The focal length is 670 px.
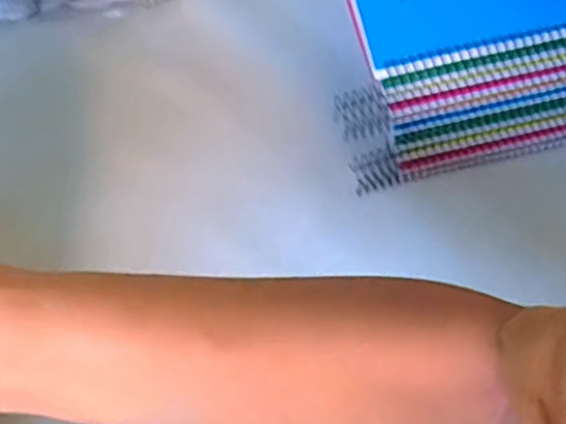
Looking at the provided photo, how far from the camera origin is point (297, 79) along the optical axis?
22.07 inches

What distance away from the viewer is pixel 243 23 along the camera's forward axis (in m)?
0.620

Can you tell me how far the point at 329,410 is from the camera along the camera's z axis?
0.269 metres

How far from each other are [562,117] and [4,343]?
396mm

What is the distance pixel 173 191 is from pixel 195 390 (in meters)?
0.316

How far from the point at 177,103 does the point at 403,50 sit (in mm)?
227

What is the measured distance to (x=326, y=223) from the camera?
1.735ft

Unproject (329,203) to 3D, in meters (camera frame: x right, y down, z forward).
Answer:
(0.037, -0.007, 0.530)

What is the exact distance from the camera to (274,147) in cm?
55.1

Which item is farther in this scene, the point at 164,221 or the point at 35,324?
the point at 164,221

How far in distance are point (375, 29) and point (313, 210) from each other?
0.513 feet

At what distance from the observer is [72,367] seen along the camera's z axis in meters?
0.249

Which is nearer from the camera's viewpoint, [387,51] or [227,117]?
[387,51]

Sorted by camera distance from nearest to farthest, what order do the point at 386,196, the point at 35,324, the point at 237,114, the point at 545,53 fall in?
the point at 35,324 → the point at 545,53 → the point at 386,196 → the point at 237,114

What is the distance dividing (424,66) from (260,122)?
0.583 ft

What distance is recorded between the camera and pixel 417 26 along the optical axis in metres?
0.438

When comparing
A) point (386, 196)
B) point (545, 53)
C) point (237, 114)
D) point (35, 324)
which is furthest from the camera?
point (237, 114)

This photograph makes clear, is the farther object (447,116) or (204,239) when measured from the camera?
(204,239)

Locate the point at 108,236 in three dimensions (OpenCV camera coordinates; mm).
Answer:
(-134, 17, 550)

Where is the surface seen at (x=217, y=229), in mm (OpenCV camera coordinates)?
(-50, 13, 542)

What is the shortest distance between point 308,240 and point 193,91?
16.8 centimetres

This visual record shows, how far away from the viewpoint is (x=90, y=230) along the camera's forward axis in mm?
552

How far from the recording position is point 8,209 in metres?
0.553
